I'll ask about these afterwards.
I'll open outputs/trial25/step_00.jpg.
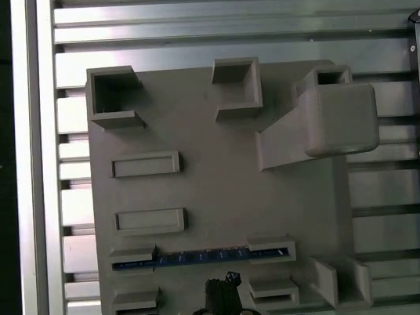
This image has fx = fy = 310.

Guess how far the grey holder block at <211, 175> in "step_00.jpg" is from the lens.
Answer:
26.0 cm
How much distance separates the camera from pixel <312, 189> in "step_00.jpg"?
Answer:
26.6 cm
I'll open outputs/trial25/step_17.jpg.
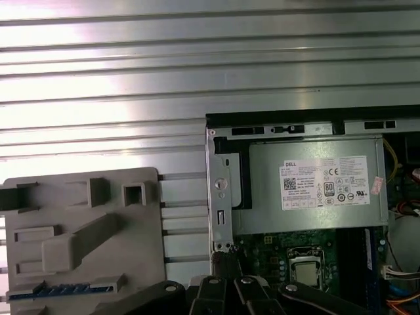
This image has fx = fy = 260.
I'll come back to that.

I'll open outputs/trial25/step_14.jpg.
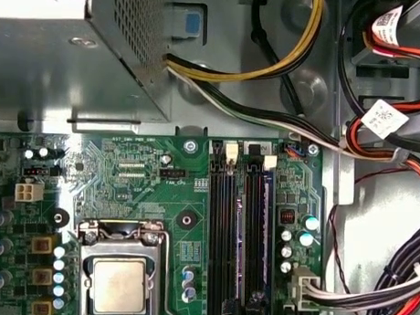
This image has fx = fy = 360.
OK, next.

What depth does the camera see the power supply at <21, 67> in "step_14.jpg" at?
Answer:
11.1 cm
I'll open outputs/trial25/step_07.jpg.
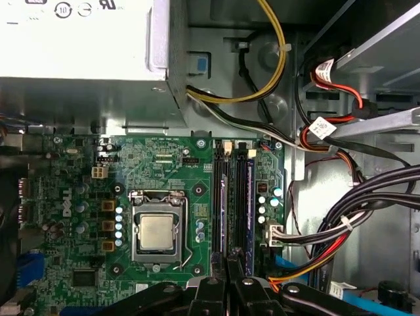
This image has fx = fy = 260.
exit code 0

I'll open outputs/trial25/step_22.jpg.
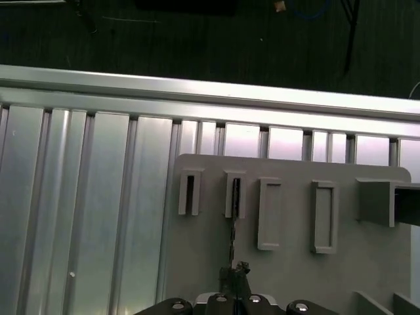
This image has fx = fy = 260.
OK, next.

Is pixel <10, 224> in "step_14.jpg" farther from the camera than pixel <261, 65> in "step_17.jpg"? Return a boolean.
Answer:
false
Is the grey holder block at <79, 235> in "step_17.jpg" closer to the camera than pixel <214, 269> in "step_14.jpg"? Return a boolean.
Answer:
false
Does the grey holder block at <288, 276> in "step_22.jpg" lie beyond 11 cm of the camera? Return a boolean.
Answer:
true
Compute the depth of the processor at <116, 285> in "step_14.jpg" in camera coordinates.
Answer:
20.5 cm
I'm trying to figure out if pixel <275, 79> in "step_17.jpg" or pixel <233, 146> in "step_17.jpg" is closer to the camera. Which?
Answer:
pixel <233, 146> in "step_17.jpg"
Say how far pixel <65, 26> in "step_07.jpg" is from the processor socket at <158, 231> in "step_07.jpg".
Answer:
17.9 cm
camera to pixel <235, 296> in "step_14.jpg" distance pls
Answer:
20.6 cm
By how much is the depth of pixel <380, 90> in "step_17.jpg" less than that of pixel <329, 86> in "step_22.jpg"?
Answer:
67.2 cm
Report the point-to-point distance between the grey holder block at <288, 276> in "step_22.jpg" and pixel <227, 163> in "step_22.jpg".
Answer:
10.9 cm
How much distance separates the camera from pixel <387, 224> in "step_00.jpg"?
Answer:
27.3 cm
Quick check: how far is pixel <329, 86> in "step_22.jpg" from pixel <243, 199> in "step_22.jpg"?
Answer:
103.4 cm
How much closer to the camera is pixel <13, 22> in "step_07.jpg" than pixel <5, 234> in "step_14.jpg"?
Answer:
11.3 cm
